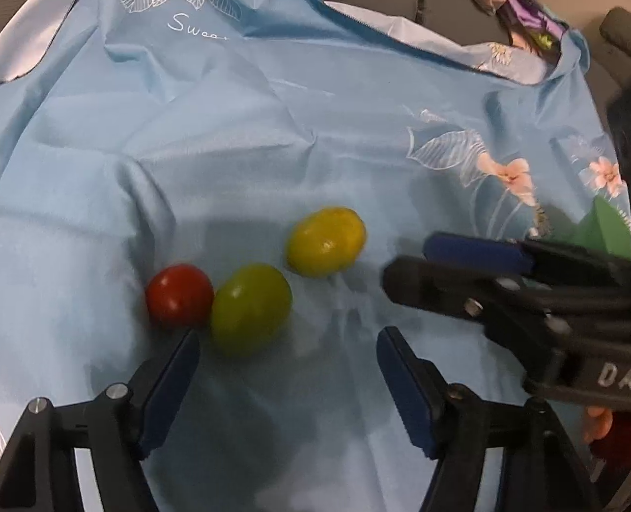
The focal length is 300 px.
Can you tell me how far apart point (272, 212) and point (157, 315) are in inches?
3.57

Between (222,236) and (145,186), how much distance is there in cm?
5.1

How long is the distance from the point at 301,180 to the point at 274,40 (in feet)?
0.910

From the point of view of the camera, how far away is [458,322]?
0.580 feet

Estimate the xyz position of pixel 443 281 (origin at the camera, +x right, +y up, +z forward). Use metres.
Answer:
(0.044, -0.009, 0.097)

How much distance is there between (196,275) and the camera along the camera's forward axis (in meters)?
0.125

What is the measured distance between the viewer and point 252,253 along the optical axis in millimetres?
162

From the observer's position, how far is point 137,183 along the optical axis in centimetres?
13.2

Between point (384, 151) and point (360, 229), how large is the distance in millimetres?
84

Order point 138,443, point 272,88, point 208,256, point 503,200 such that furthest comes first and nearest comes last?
point 272,88, point 503,200, point 208,256, point 138,443

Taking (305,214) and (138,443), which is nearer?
(138,443)

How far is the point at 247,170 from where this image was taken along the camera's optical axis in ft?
0.552

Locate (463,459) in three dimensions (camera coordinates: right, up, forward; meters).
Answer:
(0.034, -0.045, 0.050)

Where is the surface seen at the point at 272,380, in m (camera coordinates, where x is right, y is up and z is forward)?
(-0.019, -0.059, 0.132)

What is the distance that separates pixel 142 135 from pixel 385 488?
248 millimetres

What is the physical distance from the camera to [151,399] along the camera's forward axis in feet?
0.217

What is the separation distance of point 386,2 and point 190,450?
0.590 metres

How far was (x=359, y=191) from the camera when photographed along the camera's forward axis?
0.662ft

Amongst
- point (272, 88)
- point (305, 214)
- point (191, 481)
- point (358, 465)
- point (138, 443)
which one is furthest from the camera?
point (272, 88)

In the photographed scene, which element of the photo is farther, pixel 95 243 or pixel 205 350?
pixel 205 350

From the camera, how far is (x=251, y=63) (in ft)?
0.861

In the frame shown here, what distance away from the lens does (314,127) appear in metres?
0.187

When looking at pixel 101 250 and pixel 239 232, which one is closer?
pixel 101 250
